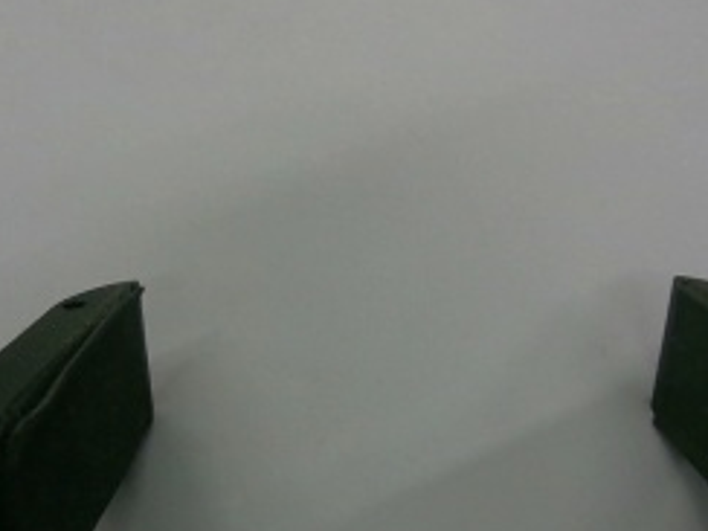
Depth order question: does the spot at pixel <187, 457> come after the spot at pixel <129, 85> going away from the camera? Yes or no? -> no
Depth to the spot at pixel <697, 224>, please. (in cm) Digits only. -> 12.3
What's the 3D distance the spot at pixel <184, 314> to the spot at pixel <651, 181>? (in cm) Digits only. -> 9.6
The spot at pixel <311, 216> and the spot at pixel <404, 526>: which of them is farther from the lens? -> spot at pixel <311, 216>
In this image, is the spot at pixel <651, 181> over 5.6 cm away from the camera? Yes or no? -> yes
